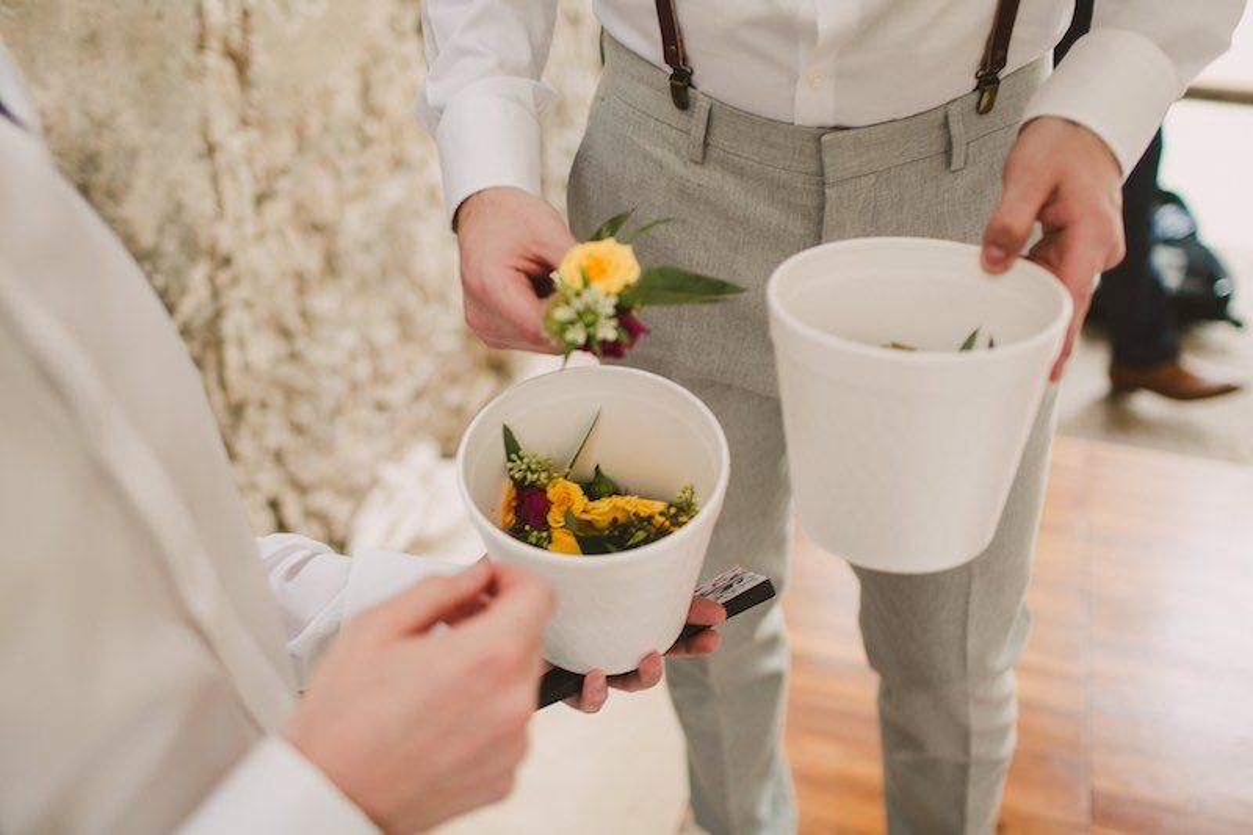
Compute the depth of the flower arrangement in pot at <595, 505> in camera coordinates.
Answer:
Depth: 0.720 meters.
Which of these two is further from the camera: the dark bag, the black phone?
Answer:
The dark bag, by depth.
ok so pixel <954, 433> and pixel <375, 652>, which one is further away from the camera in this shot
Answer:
Pixel <954, 433> is further away.
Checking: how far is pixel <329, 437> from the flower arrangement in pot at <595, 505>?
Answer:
Somewhere around 0.887 meters.
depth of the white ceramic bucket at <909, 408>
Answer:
The camera is 0.626 meters from the white ceramic bucket at <909, 408>.
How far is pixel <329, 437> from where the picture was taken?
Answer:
Somewhere near 1.542 meters.
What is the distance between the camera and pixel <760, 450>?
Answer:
0.995 meters or so.
